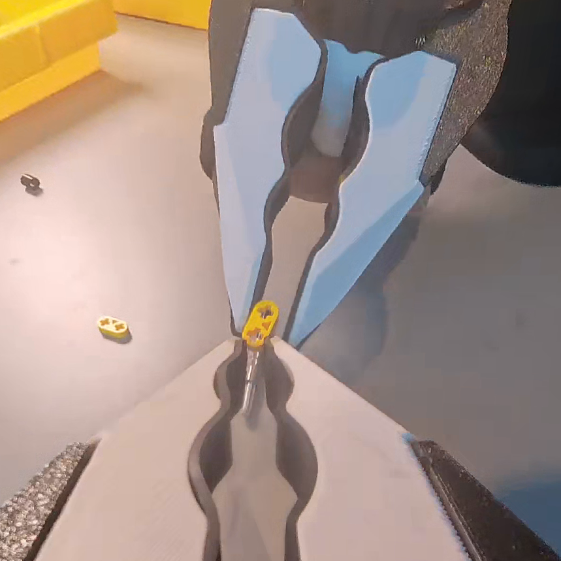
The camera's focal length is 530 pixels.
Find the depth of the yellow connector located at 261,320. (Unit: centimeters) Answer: 15.4cm
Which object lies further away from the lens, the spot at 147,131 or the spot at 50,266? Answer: the spot at 147,131
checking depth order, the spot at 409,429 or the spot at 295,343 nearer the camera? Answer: the spot at 295,343
